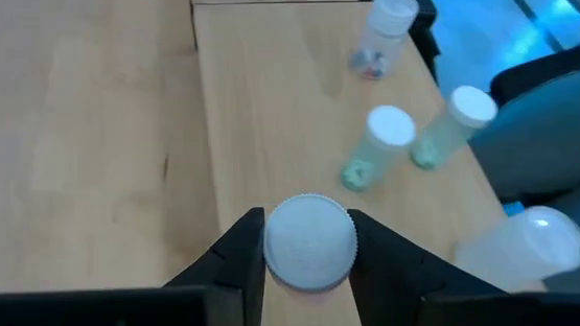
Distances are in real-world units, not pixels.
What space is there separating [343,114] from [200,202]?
13.0cm

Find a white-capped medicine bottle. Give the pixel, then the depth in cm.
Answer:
(307, 241), 9.4 cm

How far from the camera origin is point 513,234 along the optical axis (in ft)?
0.580

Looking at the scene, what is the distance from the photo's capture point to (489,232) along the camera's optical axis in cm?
19.9

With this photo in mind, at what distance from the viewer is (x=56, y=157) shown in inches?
10.10

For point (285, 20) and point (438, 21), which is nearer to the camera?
point (285, 20)

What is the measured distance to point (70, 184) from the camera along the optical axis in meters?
0.247

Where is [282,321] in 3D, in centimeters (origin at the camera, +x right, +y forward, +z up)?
(-0.4, 18.3, -8.7)

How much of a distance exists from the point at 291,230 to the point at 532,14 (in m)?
2.365

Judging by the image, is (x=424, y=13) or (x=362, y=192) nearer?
(x=362, y=192)

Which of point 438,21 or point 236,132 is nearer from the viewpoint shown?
point 236,132

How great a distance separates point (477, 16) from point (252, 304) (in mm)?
2127

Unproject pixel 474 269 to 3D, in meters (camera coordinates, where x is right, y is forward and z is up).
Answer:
(0.109, 0.201, -0.063)

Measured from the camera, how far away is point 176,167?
0.269 m

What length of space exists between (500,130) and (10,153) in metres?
0.787

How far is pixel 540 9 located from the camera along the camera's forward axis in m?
1.893

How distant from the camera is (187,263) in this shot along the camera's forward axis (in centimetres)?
23.3

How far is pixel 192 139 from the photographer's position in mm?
285
